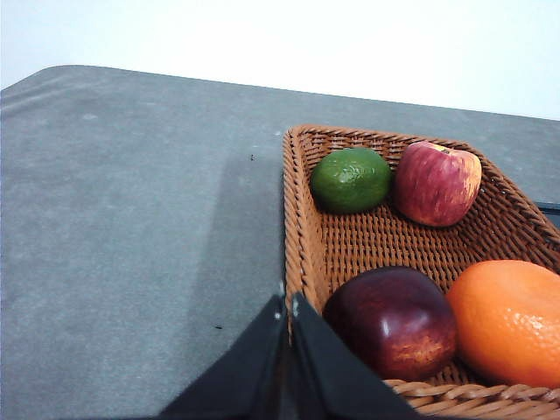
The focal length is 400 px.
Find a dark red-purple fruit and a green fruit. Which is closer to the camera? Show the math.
Dark red-purple fruit: pixel (391, 319), depth: about 19.0 cm
Green fruit: pixel (350, 179), depth: about 33.3 cm
Depths: 19.0 < 33.3
Closer: dark red-purple fruit
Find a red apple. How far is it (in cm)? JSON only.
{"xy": [437, 183], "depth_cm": 32.5}
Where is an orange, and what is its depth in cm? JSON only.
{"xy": [507, 323], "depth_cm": 20.3}
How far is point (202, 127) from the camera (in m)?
0.526
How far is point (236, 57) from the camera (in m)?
0.683
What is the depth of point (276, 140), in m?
0.518
